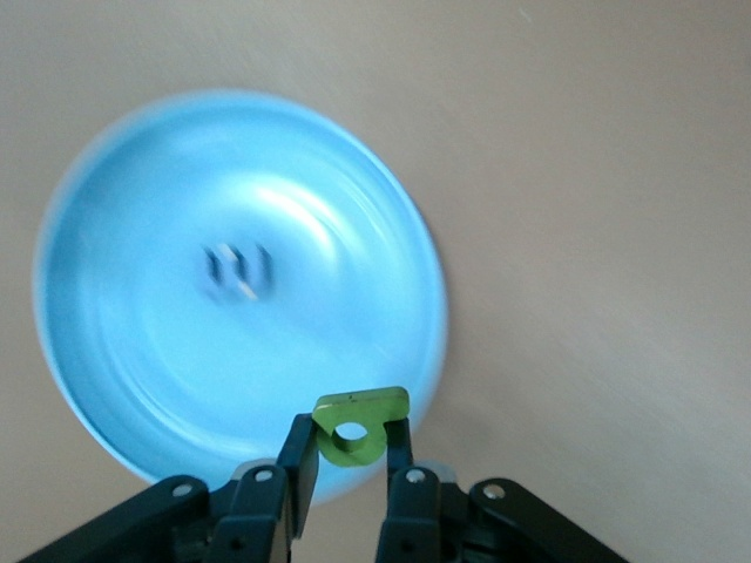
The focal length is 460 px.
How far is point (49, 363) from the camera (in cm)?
22.2
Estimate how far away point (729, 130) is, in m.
0.21
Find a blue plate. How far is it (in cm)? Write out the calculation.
Position in the image: (238, 269)
Edge pixels: (41, 342), (421, 220)
Span in the image = √((421 - 41)² + (342 - 220)²) = 399 px
Actual span ≈ 19.4 cm
Distance from the camera = focal length · actual span / span in the image = 460 · 19.4 / 399 = 22.4 cm
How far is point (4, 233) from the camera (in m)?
0.25
